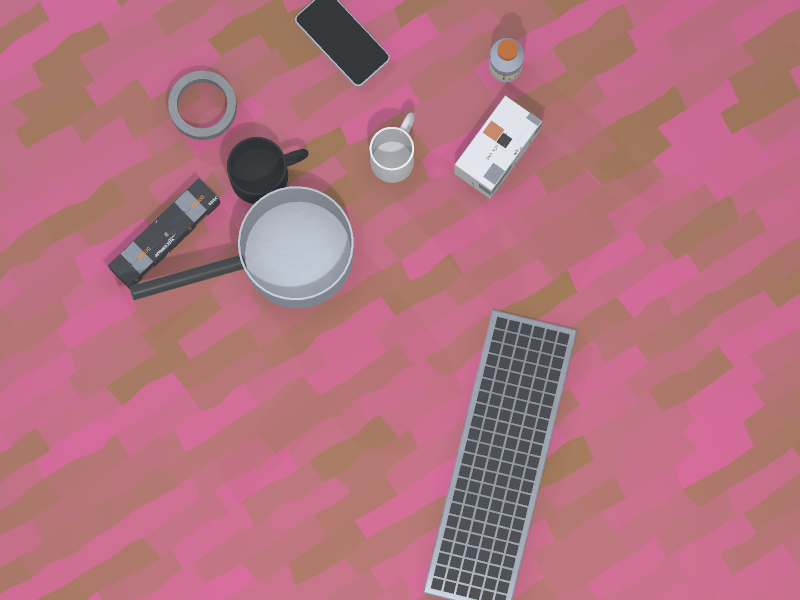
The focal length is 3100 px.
At what distance from the camera does the box at pixel column 164, row 234 appear?
Options: 9.46 m | 2.24 m | 1.09 m | 4.61 m
=> 4.61 m
how far away is the mug at pixel column 393, row 152 from the camera in this shot
Options: 2.46 m | 4.66 m
=> 4.66 m
How far away from the viewer does the spot at pixel column 84, row 273 sit?
Options: 9.47 m | 4.64 m | 2.27 m | 1.11 m
=> 4.64 m
Can you tell how far the spot at pixel column 647, row 380 is from the camera?
Options: 9.69 m | 4.61 m
=> 4.61 m
